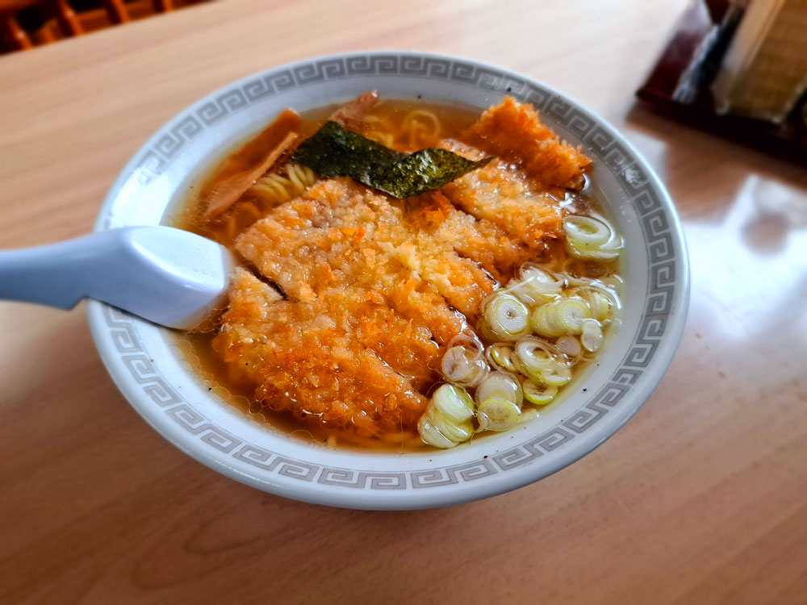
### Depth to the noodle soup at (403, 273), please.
25.9 cm

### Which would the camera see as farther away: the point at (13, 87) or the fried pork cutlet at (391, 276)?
The point at (13, 87)

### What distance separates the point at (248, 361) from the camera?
24.1 cm

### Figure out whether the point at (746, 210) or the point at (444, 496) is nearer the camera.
The point at (444, 496)

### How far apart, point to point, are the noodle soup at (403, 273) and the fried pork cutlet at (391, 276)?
0.4 cm

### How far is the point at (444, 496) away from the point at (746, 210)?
19.9 cm

